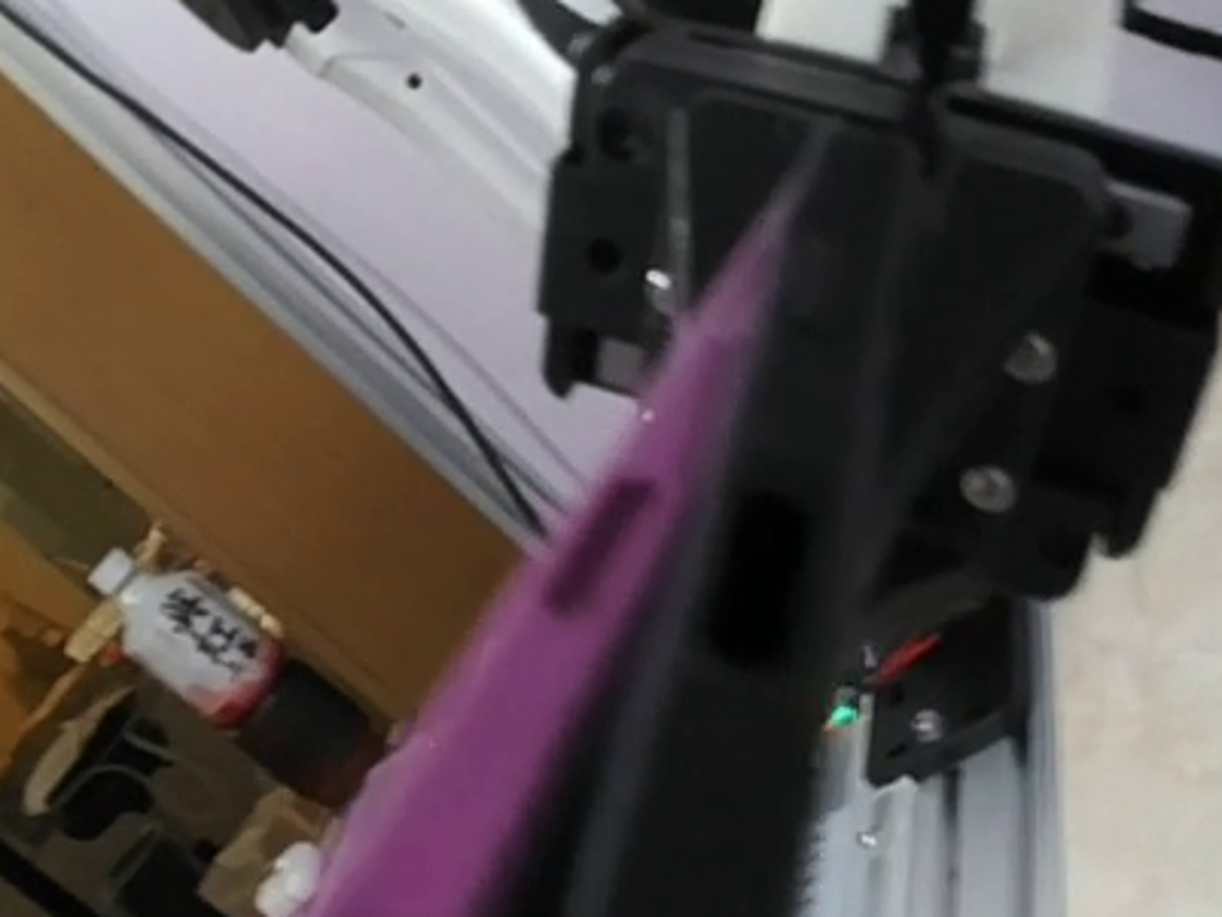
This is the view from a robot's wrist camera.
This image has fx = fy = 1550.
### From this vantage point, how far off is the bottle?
Close to 101.4 cm.

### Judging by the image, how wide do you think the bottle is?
6.9 cm

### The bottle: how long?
I'd guess 14.0 cm.

